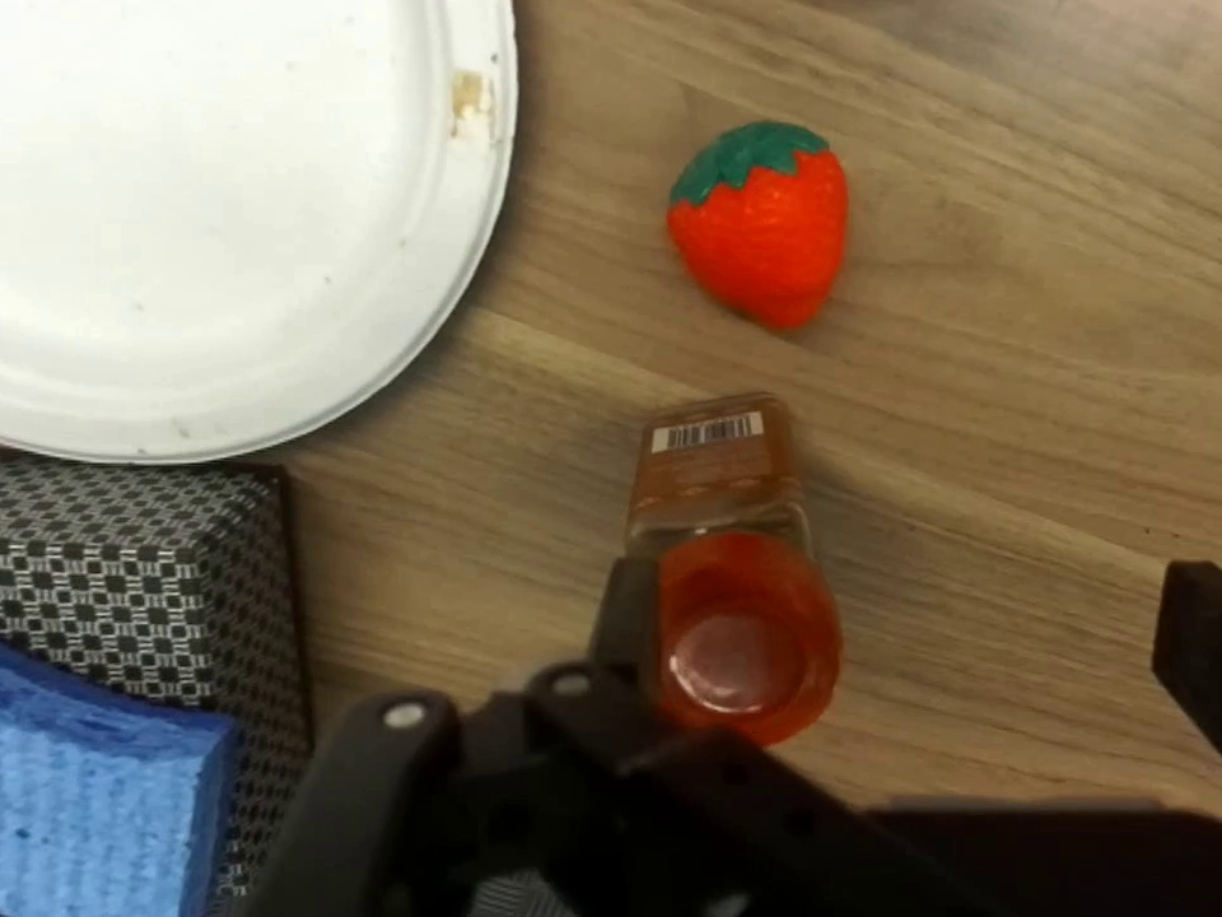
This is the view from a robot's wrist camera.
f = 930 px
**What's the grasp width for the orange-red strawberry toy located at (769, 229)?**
I'd put it at 0.044 m.

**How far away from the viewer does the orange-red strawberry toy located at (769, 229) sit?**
0.216 m or so.

